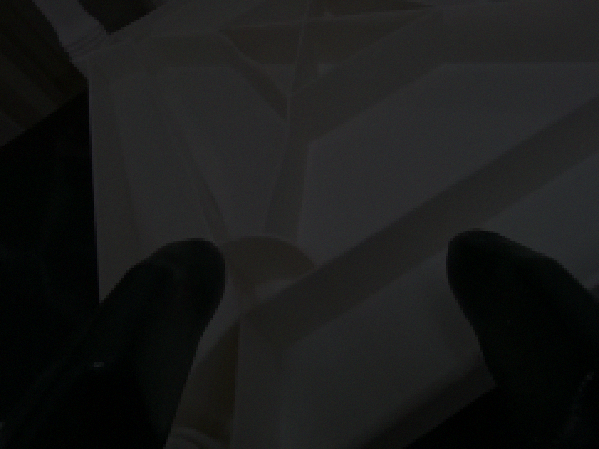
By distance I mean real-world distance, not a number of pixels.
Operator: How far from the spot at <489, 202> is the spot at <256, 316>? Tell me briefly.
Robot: Looks like 85 mm.
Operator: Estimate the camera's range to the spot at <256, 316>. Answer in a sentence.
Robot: It's about 119 mm away.
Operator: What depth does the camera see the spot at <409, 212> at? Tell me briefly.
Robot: 122 mm from the camera.
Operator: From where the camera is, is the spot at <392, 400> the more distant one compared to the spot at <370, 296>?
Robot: No
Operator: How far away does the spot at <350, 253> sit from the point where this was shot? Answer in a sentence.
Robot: The depth is 123 mm.
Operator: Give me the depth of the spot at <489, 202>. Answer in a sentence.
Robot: I'd estimate 127 mm.
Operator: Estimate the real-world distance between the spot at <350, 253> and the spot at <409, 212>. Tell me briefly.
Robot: About 23 mm.
